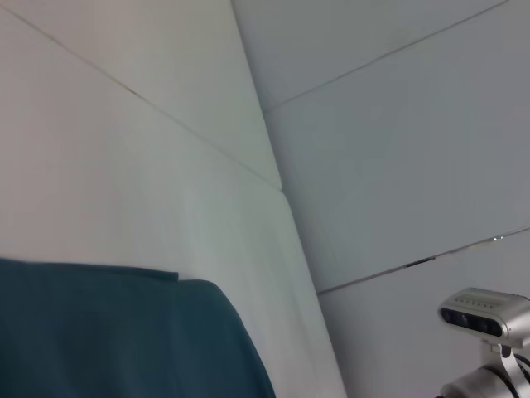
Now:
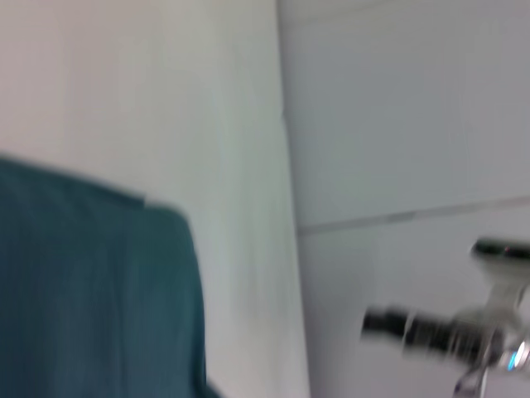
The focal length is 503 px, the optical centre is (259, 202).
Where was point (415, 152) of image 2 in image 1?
[414, 197]
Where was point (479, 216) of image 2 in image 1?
[490, 249]
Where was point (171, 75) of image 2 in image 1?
[158, 192]
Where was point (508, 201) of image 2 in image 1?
[516, 229]
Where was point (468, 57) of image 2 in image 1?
[445, 99]
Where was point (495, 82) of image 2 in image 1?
[477, 117]
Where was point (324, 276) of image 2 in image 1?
[352, 334]
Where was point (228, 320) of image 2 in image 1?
out of view
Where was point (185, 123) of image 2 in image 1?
[179, 231]
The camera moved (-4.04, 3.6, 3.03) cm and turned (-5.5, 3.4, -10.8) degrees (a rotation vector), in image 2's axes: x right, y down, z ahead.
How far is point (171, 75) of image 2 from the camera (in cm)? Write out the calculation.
Same point in image 1: (158, 192)
Lens distortion: small
Without the rotation = (158, 192) rotated by (5.5, -3.4, 10.8) degrees = (134, 121)
Shift in y = 121 - 75 = 46 px
Pixels from centre = 121 - 202 = -81 px
Depth = (focal length * move down - pixels from centre * move ahead) / shift = (503 * 3.6 - (-81) * 3.03) / 46 = (1810.8 - (-245.43)) / 46 = 2056.23 / 46 = 44.7 cm
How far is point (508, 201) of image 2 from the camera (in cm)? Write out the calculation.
Same point in image 1: (516, 229)
Lens distortion: small
Without the rotation = (516, 229) rotated by (5.5, -3.4, 10.8) degrees = (474, 224)
Shift in x = 474 - 508 = -34 px
Pixels from centre = 474 - 259 = 215 px
Depth = (focal length * move right - pixels from centre * move ahead) / shift = (503 * (-4.04) - 215 * 3.03) / (-34) = (-2032.12 - 651.45) / (-34) = -2683.57 / (-34) = 78.9 cm
